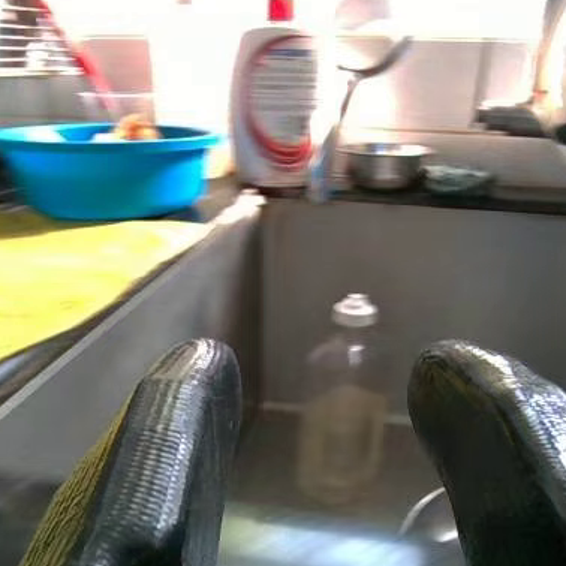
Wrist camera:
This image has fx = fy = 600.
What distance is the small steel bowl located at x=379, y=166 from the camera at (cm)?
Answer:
roughly 53.1 centimeters
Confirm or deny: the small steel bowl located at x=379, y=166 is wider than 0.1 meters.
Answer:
no
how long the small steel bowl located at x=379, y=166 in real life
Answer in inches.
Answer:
roughly 2.5 inches
